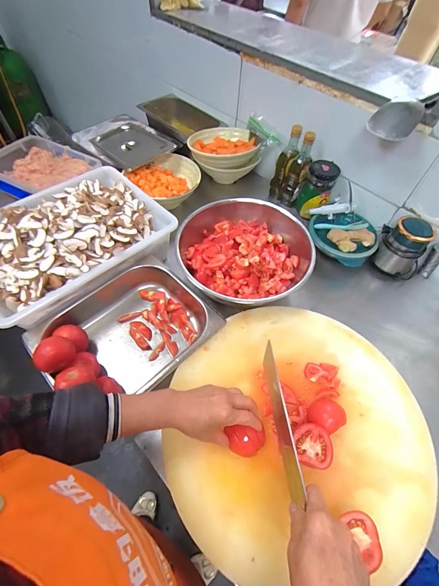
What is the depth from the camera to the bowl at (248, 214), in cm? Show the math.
Edges: (175, 252), (316, 252)
Real size across the line of sight ~ 33.8 cm
Size in the image = 316 - 175 = 141 px
Focal length ~ 280 px
Depth = focal length * real size / size in the image = 280 * 33.8 / 141 = 67.1 cm
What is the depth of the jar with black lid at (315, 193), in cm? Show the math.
Edges: (329, 160), (305, 219)
Real size across the line of sight ~ 18.2 cm
Size in the image = sqrt((329 - 305)**2 + (219 - 160)**2) = 64 px
Depth = focal length * real size / size in the image = 280 * 18.2 / 64 = 79.6 cm
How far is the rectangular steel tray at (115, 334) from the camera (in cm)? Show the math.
Edges: (30, 355), (169, 270)
Real size across the line of sight ~ 35.2 cm
Size in the image = sqrt((169 - 30)**2 + (355 - 270)**2) = 163 px
Depth = focal length * real size / size in the image = 280 * 35.2 / 163 = 60.5 cm
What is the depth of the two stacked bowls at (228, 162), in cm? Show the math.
Edges: (187, 146), (260, 146)
Real size across the line of sight ~ 23.9 cm
Size in the image = 260 - 187 = 73 px
Depth = focal length * real size / size in the image = 280 * 23.9 / 73 = 91.7 cm
